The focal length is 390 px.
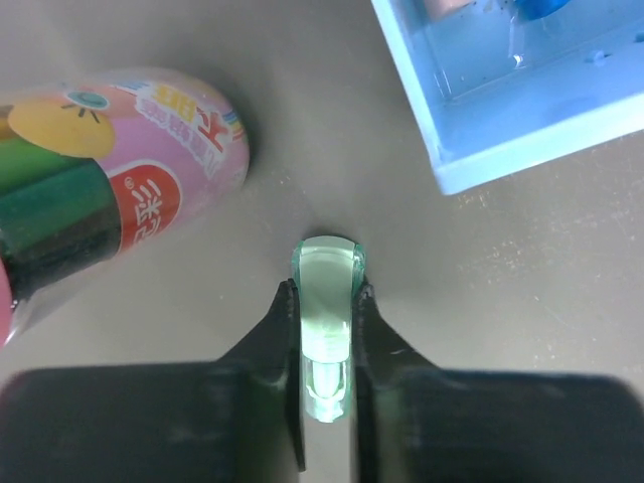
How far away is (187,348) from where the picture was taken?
0.184 meters

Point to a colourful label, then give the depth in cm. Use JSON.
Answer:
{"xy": [112, 171], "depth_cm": 7.7}

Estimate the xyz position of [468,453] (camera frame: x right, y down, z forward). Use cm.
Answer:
(1.3, 2.0, 3.7)

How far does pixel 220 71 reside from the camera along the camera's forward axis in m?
0.129

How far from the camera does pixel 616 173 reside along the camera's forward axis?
4.61 inches

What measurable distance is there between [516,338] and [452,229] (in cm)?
5.1

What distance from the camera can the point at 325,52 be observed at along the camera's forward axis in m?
0.120

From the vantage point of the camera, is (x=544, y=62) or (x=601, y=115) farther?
(x=544, y=62)

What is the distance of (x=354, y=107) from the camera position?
0.410 ft

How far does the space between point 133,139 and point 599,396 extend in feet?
0.295

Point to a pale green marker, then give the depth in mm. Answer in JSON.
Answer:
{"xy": [329, 264], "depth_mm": 135}

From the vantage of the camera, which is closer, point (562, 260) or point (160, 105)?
point (160, 105)

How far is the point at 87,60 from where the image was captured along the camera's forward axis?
0.449 ft

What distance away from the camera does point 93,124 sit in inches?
3.08

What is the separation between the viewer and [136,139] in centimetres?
8.5

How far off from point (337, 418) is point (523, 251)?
96mm

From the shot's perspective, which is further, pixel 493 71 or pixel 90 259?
pixel 493 71

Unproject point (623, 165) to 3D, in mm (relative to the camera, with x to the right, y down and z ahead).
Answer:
(88, -23, 116)

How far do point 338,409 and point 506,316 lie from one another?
7.4 cm
